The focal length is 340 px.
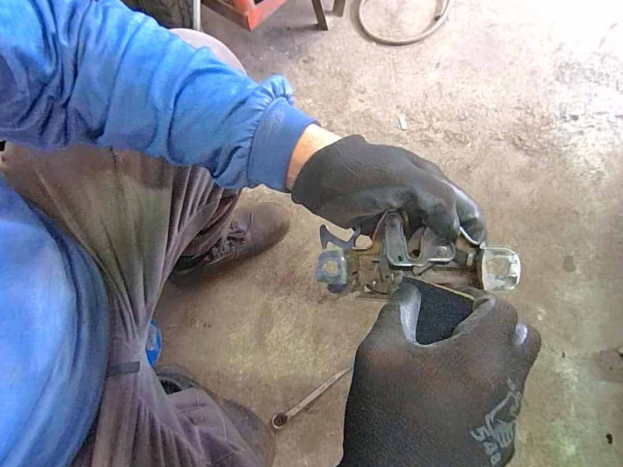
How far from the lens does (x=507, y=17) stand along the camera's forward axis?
1037 millimetres

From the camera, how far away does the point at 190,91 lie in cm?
26.4

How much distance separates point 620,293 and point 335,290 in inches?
33.72

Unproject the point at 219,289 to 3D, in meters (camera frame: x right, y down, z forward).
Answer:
(-0.215, 0.131, 0.777)

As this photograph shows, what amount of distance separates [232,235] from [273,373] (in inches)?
12.44

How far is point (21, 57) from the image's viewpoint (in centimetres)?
23.2

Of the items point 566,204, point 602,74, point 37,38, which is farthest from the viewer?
point 602,74

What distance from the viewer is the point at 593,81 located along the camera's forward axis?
3.210 feet

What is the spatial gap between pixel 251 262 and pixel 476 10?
103.6 cm

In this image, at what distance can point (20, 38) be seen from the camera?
0.23m

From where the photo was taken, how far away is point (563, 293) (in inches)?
31.14

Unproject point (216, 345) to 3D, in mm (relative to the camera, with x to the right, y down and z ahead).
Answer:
(-214, 253, 752)

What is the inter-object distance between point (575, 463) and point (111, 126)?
3.263 ft

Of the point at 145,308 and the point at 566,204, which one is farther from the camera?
the point at 566,204

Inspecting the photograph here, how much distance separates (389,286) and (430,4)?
111.4 cm

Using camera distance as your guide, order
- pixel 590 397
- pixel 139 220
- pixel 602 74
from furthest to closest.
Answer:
1. pixel 602 74
2. pixel 590 397
3. pixel 139 220

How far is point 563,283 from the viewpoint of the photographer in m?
0.80

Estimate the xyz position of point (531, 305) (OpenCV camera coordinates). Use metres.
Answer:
(0.513, 0.170, 0.781)

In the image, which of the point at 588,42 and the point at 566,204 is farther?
the point at 588,42

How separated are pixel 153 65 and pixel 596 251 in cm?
101.1

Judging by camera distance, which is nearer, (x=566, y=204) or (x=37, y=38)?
(x=37, y=38)

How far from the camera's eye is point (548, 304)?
30.71 inches

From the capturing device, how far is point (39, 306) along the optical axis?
27.9 cm
